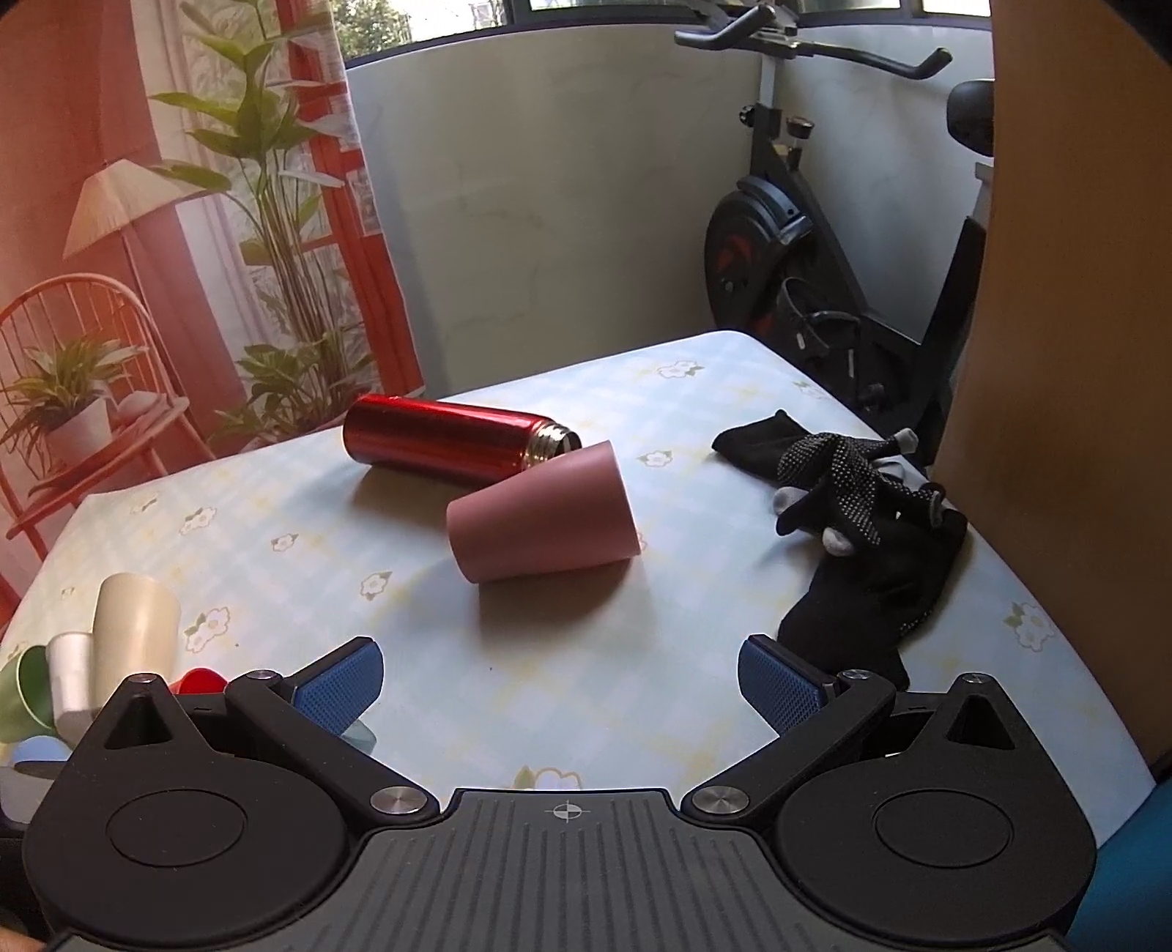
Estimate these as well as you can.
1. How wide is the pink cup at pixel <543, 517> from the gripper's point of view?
~6.5cm
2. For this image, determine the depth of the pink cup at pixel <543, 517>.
~32.0cm
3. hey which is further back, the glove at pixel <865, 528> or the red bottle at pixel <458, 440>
the red bottle
